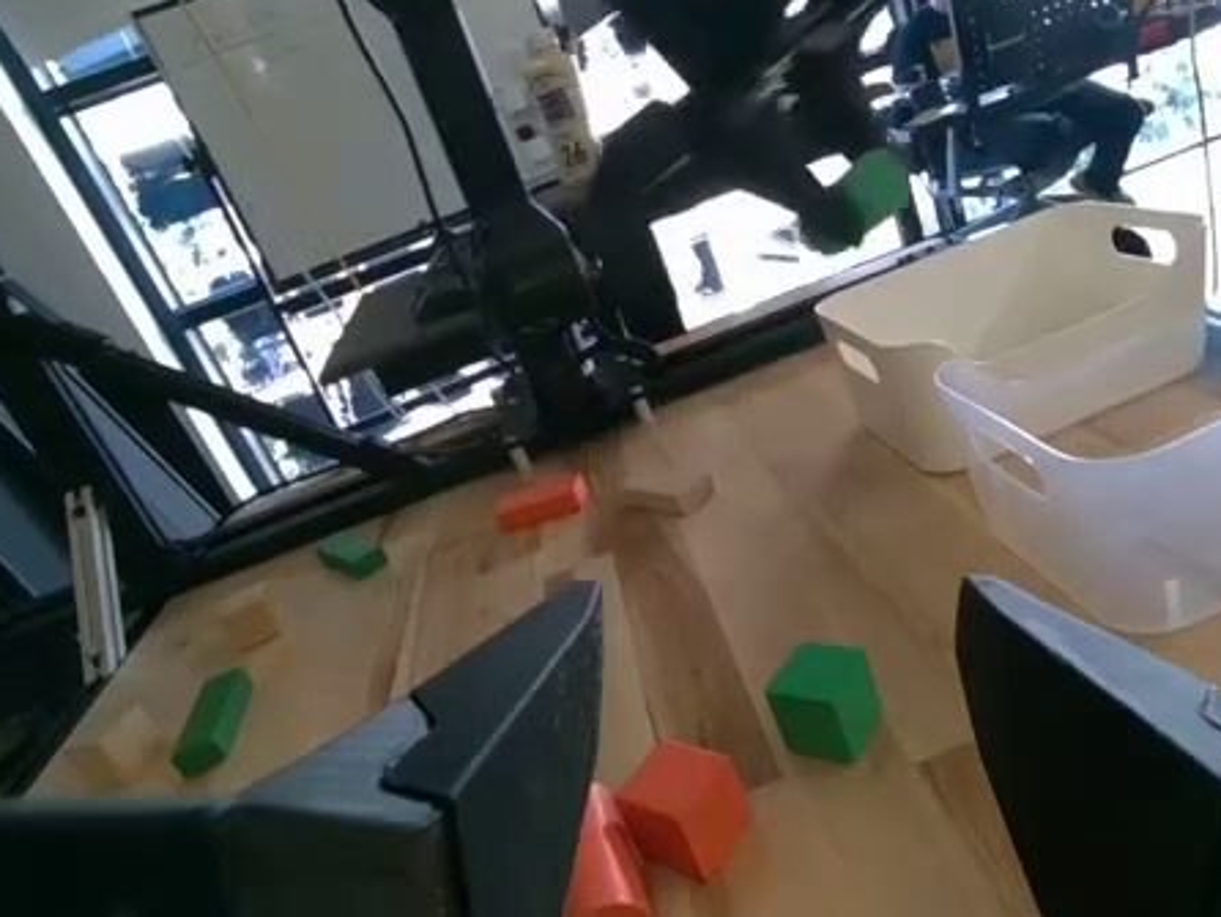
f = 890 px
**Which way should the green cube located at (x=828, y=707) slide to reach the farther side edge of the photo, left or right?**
left

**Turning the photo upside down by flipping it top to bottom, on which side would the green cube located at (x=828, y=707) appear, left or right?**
right

